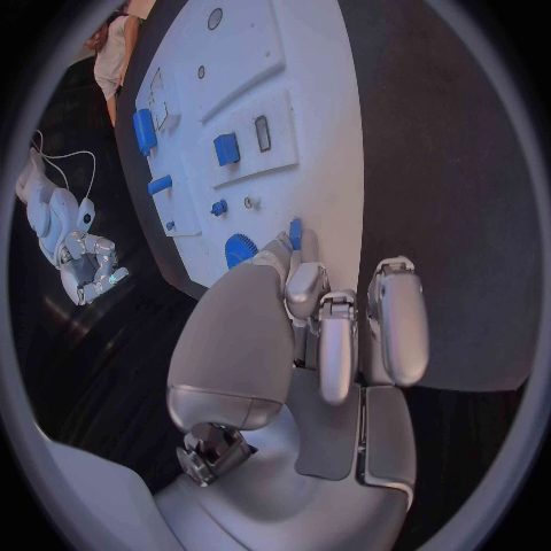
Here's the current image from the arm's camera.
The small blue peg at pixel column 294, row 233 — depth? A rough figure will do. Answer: 13cm.
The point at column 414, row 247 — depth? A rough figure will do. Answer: 10cm.
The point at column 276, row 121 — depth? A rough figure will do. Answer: 10cm.
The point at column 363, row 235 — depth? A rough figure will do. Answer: 12cm.
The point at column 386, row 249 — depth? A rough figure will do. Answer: 12cm.
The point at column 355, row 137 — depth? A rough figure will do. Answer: 9cm.
